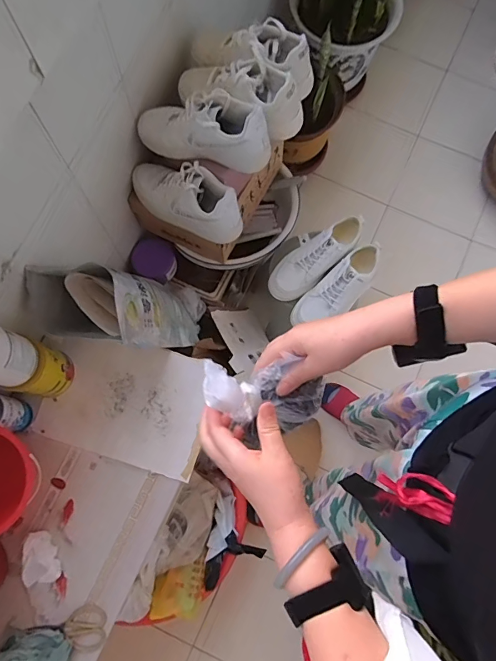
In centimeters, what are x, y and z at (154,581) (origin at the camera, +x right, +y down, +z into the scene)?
(-21.9, 58.9, 89.9)

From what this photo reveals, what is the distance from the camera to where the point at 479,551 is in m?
0.283

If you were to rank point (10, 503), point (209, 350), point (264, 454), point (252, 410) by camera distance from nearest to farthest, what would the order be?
1. point (264, 454)
2. point (252, 410)
3. point (10, 503)
4. point (209, 350)

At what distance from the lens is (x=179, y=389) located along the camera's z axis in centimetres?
83.6

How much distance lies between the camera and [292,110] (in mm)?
845

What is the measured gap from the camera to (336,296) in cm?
103.9

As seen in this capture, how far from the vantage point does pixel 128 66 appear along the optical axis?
38.04 inches

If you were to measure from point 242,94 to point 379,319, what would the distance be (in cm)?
61.0

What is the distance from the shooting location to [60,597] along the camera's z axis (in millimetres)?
707

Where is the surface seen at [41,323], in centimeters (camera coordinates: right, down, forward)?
(-38.8, -1.2, 75.2)

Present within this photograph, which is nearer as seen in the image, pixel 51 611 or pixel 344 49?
pixel 51 611

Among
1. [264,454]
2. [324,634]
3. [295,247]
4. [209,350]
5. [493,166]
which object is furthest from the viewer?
[493,166]

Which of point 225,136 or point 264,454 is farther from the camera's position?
point 225,136

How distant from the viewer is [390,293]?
4.638 feet

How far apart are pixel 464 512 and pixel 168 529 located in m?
0.769

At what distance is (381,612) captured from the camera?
361 millimetres

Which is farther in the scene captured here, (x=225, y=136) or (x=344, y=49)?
(x=344, y=49)

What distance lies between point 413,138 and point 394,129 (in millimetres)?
79

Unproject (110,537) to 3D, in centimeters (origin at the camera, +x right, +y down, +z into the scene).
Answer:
(-27.0, 40.5, 75.5)

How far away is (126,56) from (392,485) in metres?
1.026

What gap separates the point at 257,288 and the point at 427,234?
624 mm

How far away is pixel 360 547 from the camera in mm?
541

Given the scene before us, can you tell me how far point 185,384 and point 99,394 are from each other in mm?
179
